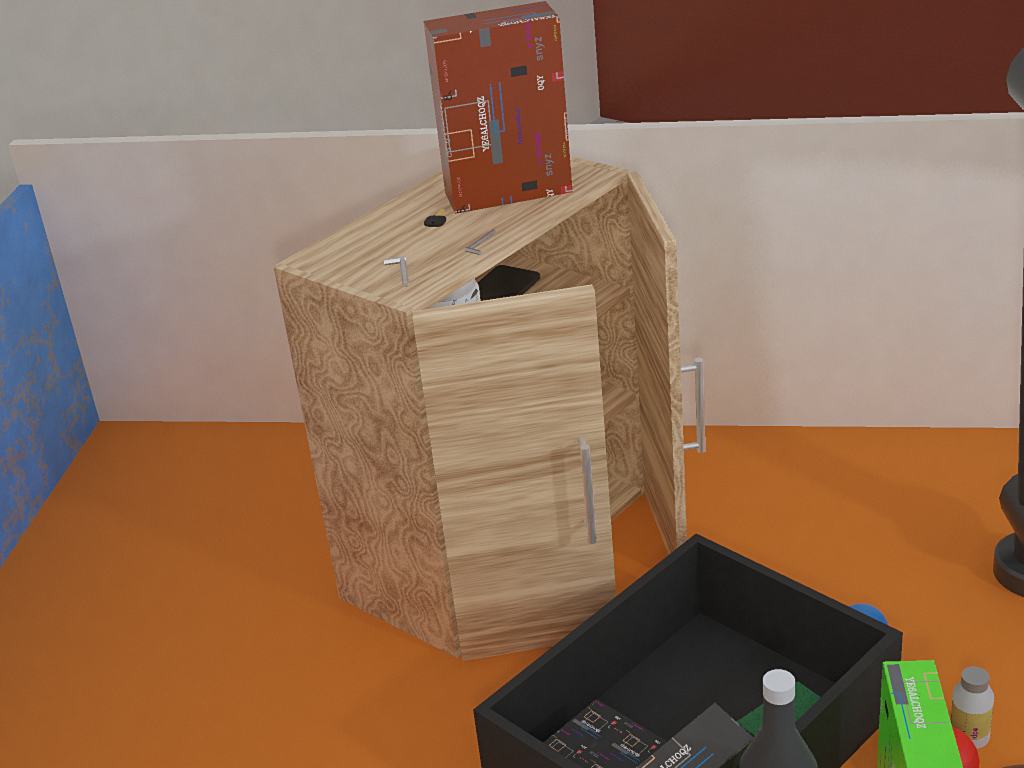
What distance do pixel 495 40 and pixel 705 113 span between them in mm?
3473

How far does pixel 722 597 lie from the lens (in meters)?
1.897

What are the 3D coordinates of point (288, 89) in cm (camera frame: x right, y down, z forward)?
(-62.1, -81.9, 414.7)

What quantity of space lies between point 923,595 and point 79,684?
3.620 ft

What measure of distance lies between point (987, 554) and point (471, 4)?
312.2 cm

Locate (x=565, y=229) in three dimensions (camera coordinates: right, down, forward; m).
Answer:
(0.072, -0.209, 2.019)

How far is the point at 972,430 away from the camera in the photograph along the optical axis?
2237mm

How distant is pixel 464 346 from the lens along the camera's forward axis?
1.666m

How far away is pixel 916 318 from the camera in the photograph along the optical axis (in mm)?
2158

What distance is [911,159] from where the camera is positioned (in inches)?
79.86

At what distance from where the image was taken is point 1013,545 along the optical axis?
1938mm

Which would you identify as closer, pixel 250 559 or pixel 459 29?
pixel 459 29

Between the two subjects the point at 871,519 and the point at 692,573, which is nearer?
the point at 692,573

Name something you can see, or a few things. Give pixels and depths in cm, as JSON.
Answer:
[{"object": "hex key", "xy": [402, 268], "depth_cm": 172.3}, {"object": "bottle", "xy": [973, 705], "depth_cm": 167.7}]

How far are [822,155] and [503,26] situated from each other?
54.1 cm

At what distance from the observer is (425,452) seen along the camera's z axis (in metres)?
1.748

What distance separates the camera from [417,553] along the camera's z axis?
1.862 m

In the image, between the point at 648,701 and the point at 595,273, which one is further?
the point at 595,273
